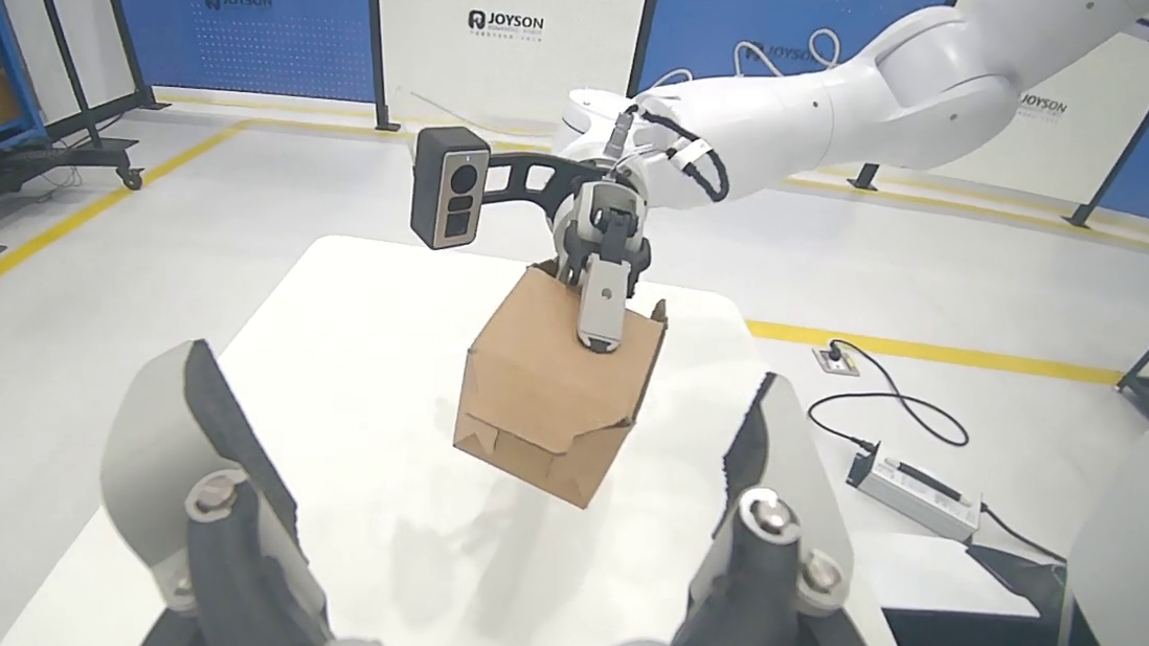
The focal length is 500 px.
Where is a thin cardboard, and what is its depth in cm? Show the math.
Pixel: (546, 409)
Edge pixels: (469, 352), (637, 410)
Apparent size = √((637 - 469)² + (410 - 352)²) = 178 px
True size ≈ 7.9 cm
Depth = focal length × true size / apparent size = 500 × 7.9 / 178 = 22.2 cm
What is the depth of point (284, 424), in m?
0.441
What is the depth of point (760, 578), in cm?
7.3
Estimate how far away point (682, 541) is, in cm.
39.9
